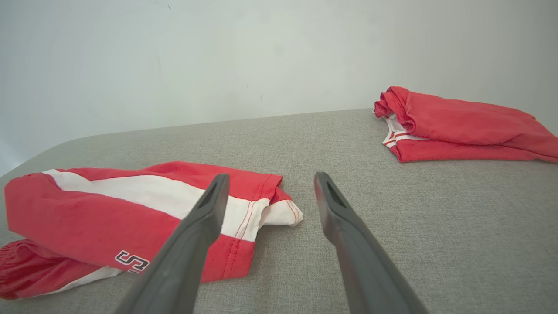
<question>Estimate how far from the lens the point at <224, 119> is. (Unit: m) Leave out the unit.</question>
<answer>0.643</answer>
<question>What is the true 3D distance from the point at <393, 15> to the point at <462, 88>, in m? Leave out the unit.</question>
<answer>0.257</answer>
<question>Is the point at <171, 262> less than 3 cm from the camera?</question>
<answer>No</answer>
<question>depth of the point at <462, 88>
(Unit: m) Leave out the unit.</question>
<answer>0.521</answer>
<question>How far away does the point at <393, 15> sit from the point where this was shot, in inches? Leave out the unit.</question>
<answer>18.2</answer>
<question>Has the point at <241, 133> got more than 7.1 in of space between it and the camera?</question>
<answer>Yes</answer>
